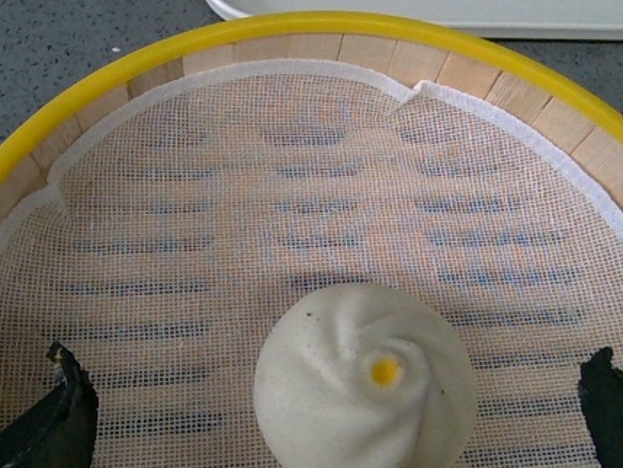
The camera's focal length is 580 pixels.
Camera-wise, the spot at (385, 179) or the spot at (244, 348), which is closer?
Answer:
the spot at (244, 348)
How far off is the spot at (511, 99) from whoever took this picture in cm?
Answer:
approximately 19.5 cm
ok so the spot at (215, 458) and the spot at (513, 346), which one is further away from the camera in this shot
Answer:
the spot at (513, 346)
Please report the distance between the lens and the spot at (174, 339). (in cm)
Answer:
approximately 16.3 cm
